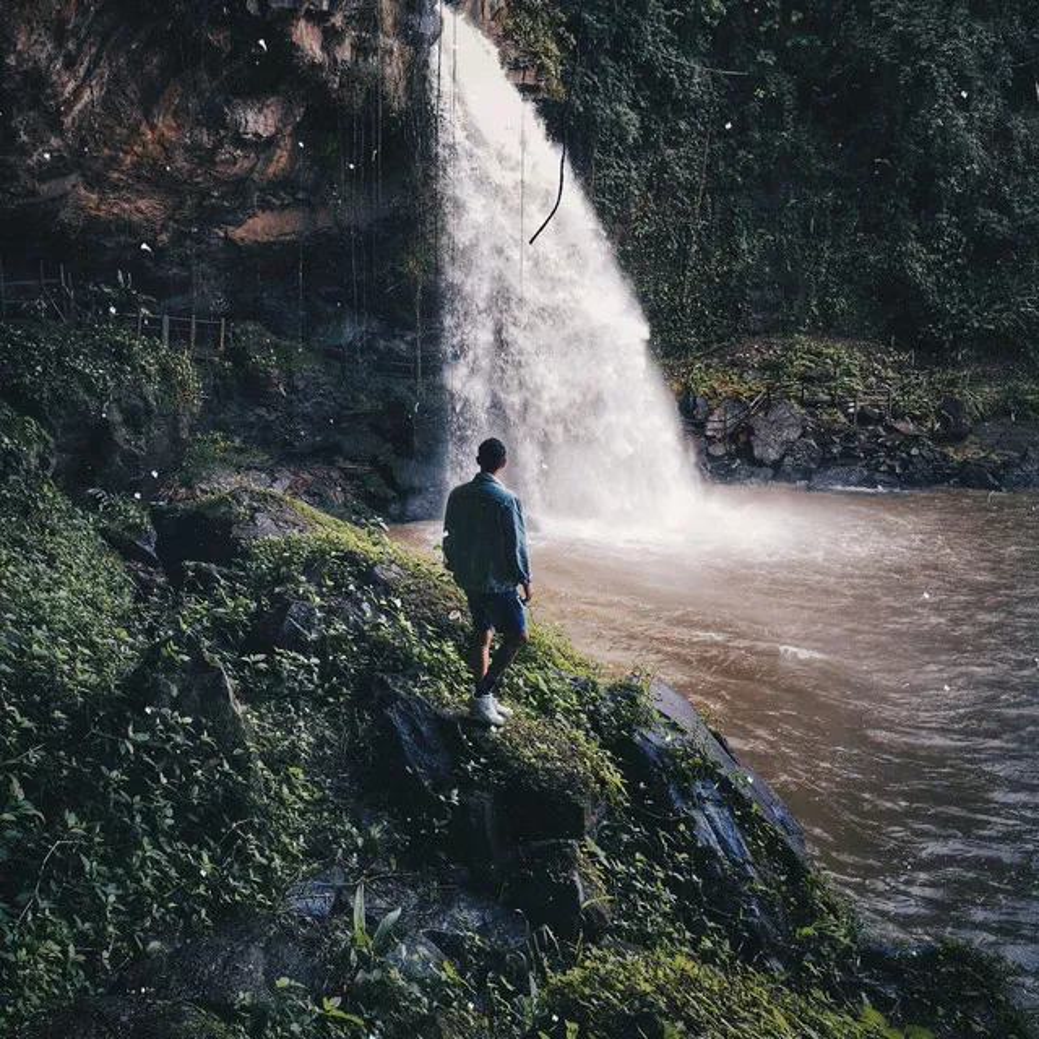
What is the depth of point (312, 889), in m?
4.000
